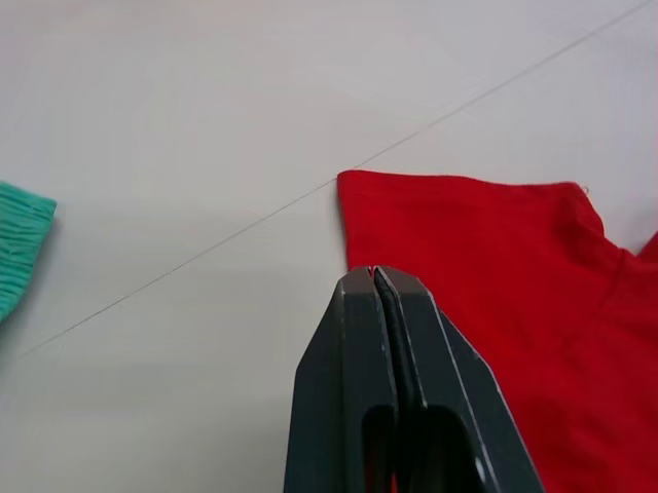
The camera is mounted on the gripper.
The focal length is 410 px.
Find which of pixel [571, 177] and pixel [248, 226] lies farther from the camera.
pixel [571, 177]
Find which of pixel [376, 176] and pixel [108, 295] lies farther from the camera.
pixel [376, 176]
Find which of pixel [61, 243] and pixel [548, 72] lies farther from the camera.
pixel [548, 72]
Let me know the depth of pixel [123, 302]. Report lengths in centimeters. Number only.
14.2
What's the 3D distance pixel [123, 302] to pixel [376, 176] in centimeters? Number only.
12.2
